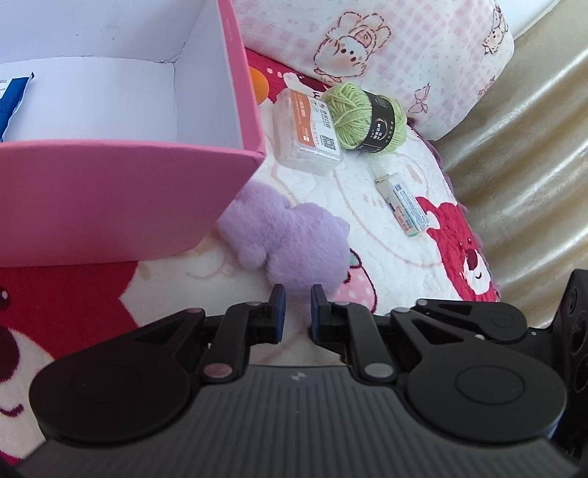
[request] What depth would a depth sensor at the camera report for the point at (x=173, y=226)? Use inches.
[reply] Approximately 4.6 inches.
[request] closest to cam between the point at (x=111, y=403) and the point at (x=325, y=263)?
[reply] The point at (x=111, y=403).
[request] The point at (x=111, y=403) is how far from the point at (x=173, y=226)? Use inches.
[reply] Approximately 3.4 inches.
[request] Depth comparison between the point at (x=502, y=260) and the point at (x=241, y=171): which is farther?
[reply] The point at (x=502, y=260).
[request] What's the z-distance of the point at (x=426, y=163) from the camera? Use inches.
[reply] Approximately 18.1 inches.
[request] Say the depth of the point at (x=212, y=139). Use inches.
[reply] Approximately 5.0 inches.
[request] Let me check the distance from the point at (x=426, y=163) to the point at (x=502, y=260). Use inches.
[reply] Approximately 15.9 inches.
